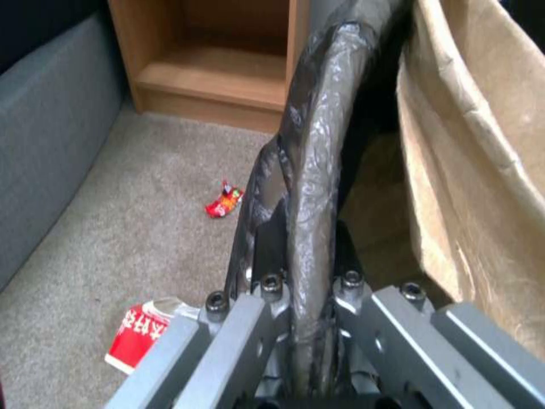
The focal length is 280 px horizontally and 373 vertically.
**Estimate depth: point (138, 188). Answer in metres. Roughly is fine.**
About 0.55 m.

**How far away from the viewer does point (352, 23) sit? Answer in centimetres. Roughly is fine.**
13 cm or so.

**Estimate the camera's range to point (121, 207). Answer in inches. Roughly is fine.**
It's about 21 in away.

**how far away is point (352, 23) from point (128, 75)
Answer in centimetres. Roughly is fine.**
My estimate is 66 cm.

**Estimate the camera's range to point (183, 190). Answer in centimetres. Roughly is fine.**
Approximately 56 cm.

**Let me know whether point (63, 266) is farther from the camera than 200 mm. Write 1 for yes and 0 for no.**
1

